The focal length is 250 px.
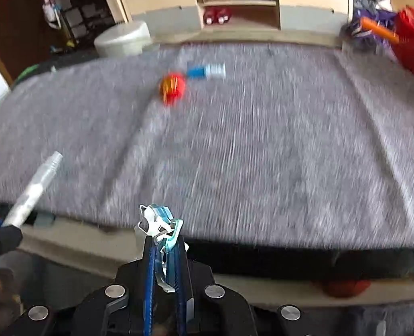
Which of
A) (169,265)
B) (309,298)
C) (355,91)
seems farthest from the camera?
(309,298)

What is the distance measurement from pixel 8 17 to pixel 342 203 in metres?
2.659

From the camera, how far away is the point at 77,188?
249mm

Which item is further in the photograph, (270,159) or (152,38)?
(152,38)

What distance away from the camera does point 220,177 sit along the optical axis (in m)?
0.240

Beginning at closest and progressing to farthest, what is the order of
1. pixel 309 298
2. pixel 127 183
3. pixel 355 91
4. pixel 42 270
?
pixel 127 183 → pixel 355 91 → pixel 309 298 → pixel 42 270

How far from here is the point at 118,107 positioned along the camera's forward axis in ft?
1.147

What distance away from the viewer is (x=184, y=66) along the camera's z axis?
413 mm

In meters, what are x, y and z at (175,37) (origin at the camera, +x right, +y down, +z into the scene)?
(-0.181, -0.891, 1.506)

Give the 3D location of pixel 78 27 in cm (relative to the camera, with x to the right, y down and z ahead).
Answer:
(-110.4, -133.5, 178.2)

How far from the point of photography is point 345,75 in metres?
0.353

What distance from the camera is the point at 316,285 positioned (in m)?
0.422

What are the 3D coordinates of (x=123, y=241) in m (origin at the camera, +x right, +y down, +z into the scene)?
(-0.137, 0.122, 0.379)

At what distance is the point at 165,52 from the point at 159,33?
1.247 metres

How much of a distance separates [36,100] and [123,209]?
0.408 m

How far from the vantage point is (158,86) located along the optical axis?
1.224 feet

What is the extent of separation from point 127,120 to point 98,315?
29.5cm

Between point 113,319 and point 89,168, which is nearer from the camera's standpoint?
point 113,319

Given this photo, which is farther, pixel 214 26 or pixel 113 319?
pixel 214 26

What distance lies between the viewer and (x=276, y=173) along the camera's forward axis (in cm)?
23.6

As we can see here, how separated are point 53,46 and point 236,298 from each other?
2757mm

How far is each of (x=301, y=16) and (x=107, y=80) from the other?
1372 millimetres

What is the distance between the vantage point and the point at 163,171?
0.253 meters
